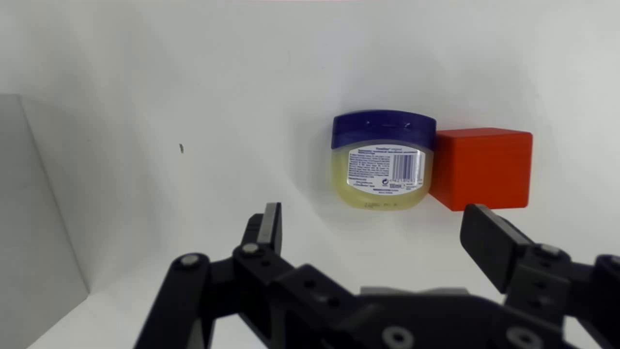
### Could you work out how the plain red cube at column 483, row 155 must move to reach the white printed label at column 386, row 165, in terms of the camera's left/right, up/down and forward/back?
Left: 2.3 in, down: 0.2 in, forward: 0.3 in.

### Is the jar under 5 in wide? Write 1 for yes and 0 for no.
1

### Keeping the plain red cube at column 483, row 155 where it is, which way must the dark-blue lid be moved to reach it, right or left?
Right.

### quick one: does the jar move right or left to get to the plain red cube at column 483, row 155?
Right.

